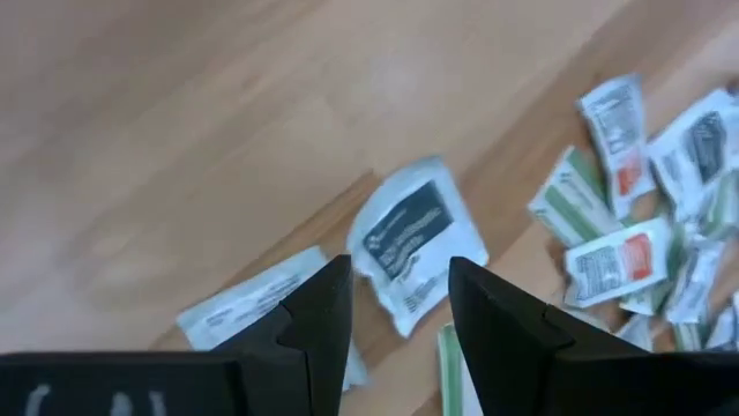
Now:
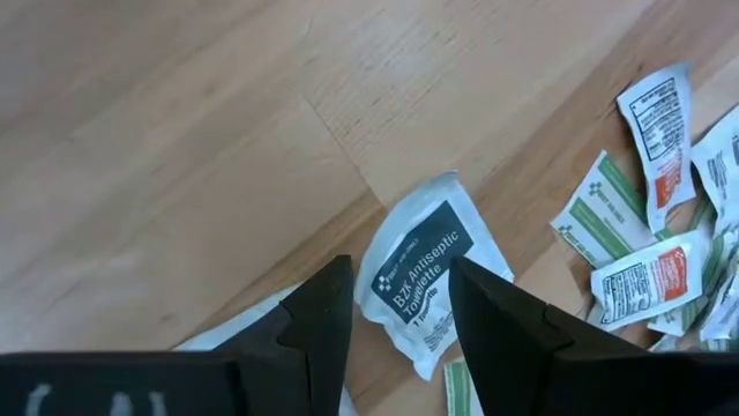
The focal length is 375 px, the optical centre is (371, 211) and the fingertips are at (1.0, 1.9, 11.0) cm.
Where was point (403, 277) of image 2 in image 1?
[391, 240]
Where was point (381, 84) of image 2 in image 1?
[383, 81]
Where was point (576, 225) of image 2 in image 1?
[550, 209]
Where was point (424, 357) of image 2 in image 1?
[403, 316]
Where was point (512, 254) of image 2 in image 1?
[491, 233]
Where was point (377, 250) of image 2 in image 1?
[369, 213]
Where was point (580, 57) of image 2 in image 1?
[545, 65]
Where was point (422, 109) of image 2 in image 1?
[417, 101]
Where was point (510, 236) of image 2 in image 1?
[490, 216]
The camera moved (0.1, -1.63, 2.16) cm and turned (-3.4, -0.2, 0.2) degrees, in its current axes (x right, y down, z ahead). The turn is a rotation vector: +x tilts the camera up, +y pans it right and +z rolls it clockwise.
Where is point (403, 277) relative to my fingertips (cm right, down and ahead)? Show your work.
In image 1: (391, 240)
Lens distortion: small
With the camera's turn undone = (391, 240) rotated by (3.4, 0.2, -0.2) degrees = (392, 218)
Disparity in y = 218 - 277 = -59 px
Pixels from centre = 218 - 211 = 7 px
Depth = (focal length · move down - pixels from centre · move ahead) / disparity = (375 · (-1.63) - 7 · 2.16) / (-59) = (-611.25 - 15.12) / (-59) = -626.37 / (-59) = 10.6 cm
Right of the camera = (x - centre x) · depth / focal length = (403 - 371) · 10.6 / 375 = 0.9 cm
Down from the camera = (y - centre y) · depth / focal length = (277 - 211) · 10.6 / 375 = 1.9 cm
From the fingertips = (right, down, depth) - fingertips = (0.9, 1.9, 10.6) - (1.0, 1.9, 11.0) = (-0.1, 0.0, -0.4) cm
Would closing now pinch that exact spot? yes
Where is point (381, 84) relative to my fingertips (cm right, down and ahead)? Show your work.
In image 1: (383, 81)
Lens distortion: small
With the camera's turn undone = (383, 81) rotated by (3.4, 0.2, -0.2) degrees = (384, 55)
Disparity in y = 55 - 84 = -29 px
Pixels from centre = 55 - 211 = -156 px
Depth = (focal length · move down - pixels from centre · move ahead) / disparity = (375 · (-1.63) - (-156) · 2.16) / (-29) = (-611.25 - (-336.96)) / (-29) = -274.29 / (-29) = 9.5 cm
Right of the camera = (x - centre x) · depth / focal length = (381 - 371) · 9.5 / 375 = 0.3 cm
Down from the camera = (y - centre y) · depth / focal length = (84 - 211) · 9.5 / 375 = -3.2 cm
From the fingertips = (right, down, depth) - fingertips = (0.3, -3.2, 9.5) - (1.0, 1.9, 11.0) = (-0.7, -5.1, -1.5) cm
Would closing now pinch that exact spot? no
